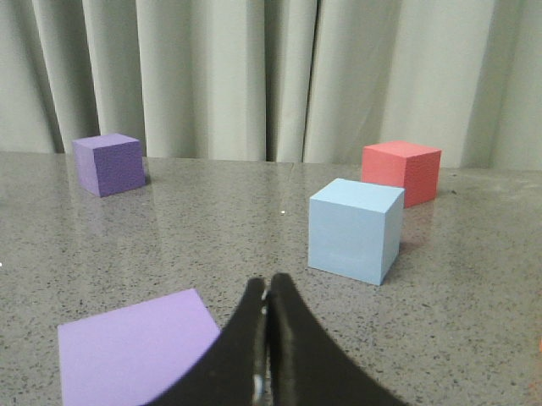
The arm nudges the lilac cube at [107, 160] directly toward the orange-looking cube at [401, 164]. In which image direction does the lilac cube at [107, 160] move, right or left?
Answer: right
After rotating the image 180 degrees, does the lilac cube at [107, 160] appear to the left of the orange-looking cube at [401, 164]?
Answer: no
